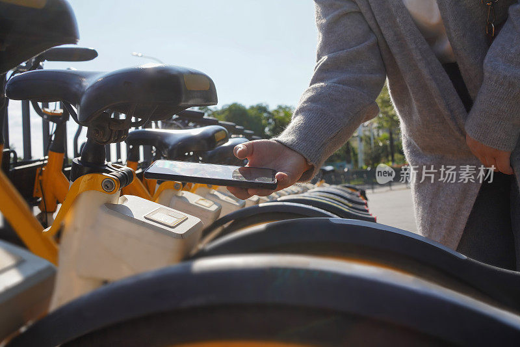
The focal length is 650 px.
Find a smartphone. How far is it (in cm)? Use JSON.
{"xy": [212, 174], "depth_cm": 73.8}
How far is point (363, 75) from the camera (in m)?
0.927
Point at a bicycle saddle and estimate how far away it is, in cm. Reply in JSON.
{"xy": [117, 89], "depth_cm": 76.6}
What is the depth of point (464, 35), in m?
0.878
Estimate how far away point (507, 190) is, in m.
0.933
